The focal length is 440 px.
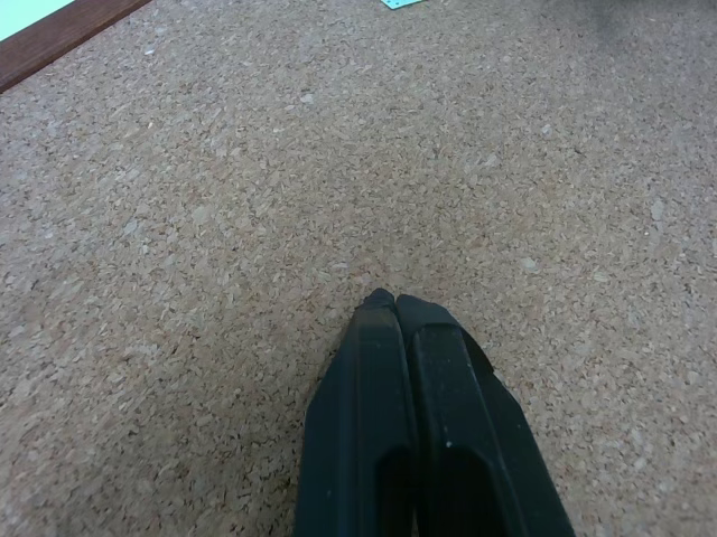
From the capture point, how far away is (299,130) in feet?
0.439

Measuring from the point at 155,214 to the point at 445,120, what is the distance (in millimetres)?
91

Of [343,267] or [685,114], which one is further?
[685,114]

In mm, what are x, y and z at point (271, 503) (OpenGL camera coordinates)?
(-17, -46, -87)

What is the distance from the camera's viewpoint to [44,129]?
0.130m

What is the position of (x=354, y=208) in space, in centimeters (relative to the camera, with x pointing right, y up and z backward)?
(-0.1, 1.7, -12.1)

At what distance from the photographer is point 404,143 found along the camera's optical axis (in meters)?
0.133

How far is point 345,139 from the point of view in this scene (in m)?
0.133

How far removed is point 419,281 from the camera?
0.111 m

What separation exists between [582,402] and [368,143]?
0.295ft

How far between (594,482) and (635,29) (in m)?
0.172

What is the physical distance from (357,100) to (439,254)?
6.1cm

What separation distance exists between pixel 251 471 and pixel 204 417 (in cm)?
1.5

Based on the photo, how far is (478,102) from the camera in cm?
14.4

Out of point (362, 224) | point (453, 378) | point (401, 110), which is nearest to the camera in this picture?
point (453, 378)

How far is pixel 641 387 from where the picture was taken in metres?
0.101

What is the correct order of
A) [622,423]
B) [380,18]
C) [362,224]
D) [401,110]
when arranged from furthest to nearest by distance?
[380,18] > [401,110] > [362,224] > [622,423]

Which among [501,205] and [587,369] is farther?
[501,205]

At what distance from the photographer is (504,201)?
12.5cm

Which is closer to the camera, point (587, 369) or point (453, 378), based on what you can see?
point (453, 378)

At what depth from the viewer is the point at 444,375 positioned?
0.068 m

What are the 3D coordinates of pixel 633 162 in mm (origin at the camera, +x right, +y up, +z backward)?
(86, 34, -135)

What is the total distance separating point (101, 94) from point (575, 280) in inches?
5.99
